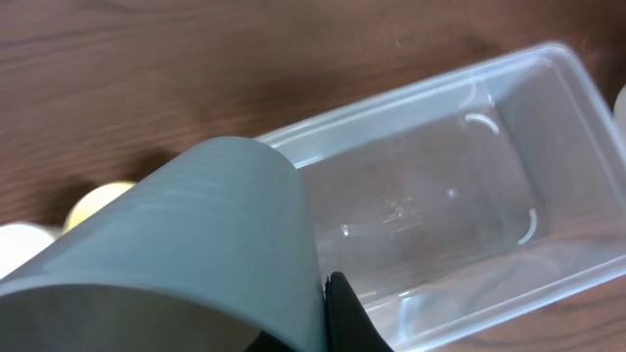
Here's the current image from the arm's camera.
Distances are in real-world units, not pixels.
* **Euclidean the point at x=505, y=278–the point at x=414, y=246:** 3.9 inches.
* **Euclidean the point at x=525, y=27–the point at x=204, y=18:** 14.8 inches.
* **spatial distance the point at x=150, y=117 to the point at x=589, y=245:** 19.3 inches.
* **distant one of the point at x=204, y=18, the point at x=560, y=51:** The point at x=204, y=18.
